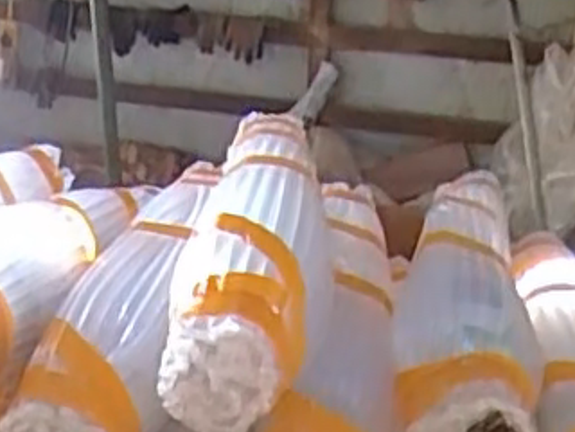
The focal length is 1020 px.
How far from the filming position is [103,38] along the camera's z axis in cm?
227.8

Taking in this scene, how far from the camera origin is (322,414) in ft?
3.971

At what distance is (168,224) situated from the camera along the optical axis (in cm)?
141.7

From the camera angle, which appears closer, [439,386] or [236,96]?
[439,386]

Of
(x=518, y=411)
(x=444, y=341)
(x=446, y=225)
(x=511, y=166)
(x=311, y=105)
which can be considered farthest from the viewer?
(x=311, y=105)

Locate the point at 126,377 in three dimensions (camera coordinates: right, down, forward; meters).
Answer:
(-0.190, 0.189, 1.184)

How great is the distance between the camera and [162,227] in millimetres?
1400

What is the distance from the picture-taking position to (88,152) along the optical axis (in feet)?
8.015

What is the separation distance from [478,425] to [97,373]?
0.423m

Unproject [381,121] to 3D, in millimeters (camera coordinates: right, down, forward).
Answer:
(204, -206, 2265)

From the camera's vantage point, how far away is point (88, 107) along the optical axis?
2.383 metres

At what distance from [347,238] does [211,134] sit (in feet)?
2.886

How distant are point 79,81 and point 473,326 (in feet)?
4.675

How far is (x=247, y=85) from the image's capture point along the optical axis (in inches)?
90.26

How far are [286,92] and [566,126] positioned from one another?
2.048 feet

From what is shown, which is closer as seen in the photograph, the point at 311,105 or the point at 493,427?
the point at 493,427

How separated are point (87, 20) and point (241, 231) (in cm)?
122.9

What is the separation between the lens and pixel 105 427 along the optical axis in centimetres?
114.4

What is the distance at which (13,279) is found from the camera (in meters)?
1.242

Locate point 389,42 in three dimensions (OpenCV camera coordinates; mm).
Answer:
(208, -359, 2155)

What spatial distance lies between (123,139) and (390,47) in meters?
0.688

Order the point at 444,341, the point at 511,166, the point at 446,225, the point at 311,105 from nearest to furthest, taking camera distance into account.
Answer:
the point at 444,341, the point at 446,225, the point at 511,166, the point at 311,105
